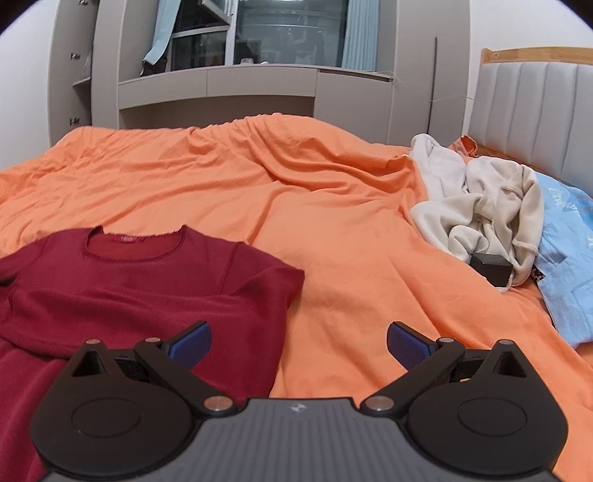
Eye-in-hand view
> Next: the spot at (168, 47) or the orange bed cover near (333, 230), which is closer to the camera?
The orange bed cover near (333, 230).
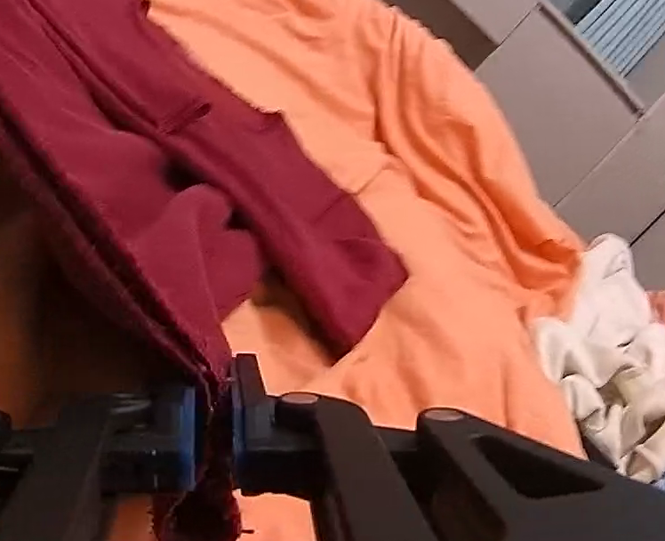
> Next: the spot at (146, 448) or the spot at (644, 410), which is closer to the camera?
The spot at (146, 448).
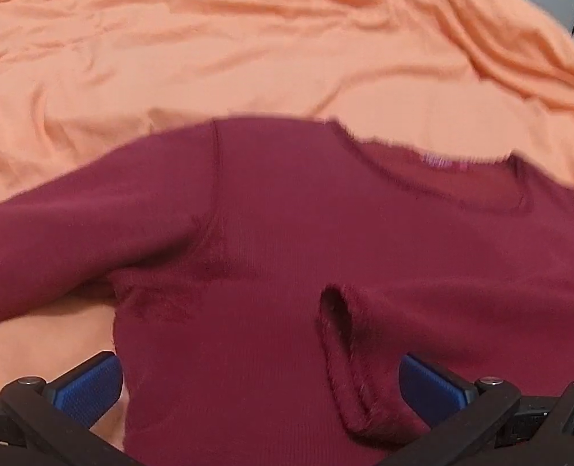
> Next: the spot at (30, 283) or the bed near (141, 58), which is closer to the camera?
The spot at (30, 283).
